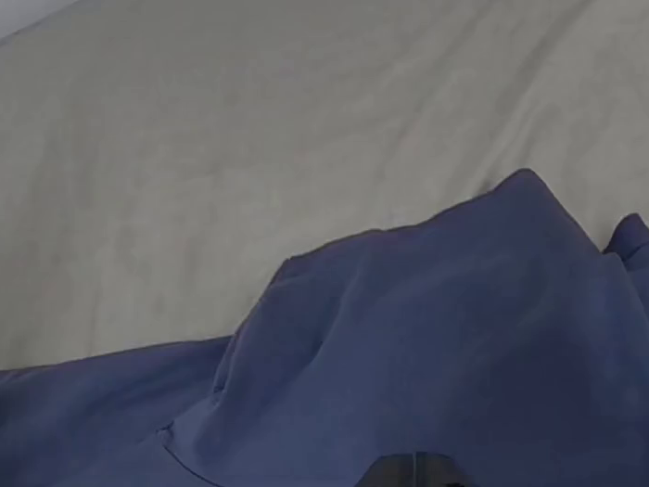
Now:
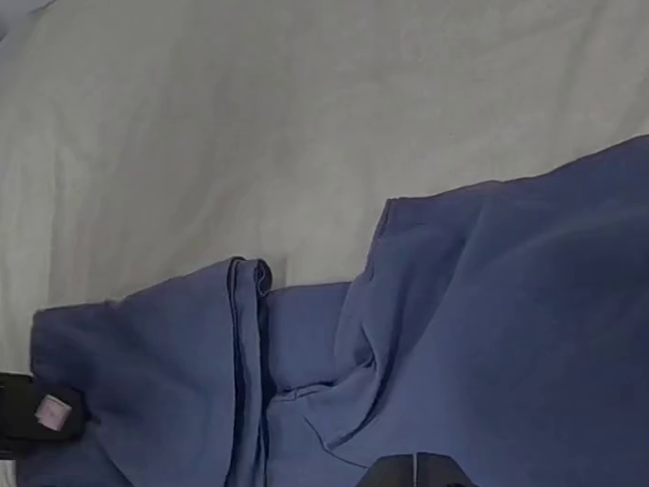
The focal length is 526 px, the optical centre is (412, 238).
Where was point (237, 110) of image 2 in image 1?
[94, 195]
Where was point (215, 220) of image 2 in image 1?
[62, 298]
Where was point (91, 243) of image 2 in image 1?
out of view
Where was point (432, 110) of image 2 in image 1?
[254, 204]
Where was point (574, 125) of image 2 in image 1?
[375, 220]
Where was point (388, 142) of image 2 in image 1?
[213, 233]
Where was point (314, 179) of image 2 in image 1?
[147, 265]
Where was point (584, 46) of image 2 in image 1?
[399, 144]
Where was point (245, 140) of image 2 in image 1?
[96, 224]
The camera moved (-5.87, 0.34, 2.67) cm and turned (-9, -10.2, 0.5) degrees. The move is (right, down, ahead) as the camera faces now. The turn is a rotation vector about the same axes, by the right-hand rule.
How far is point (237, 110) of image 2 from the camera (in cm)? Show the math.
In image 1: (94, 195)
Lens distortion: too large to triangulate
Depth ≈ 41.3 cm
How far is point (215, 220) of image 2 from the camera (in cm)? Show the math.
In image 1: (62, 298)
Lens distortion: too large to triangulate
Depth ≈ 35.5 cm
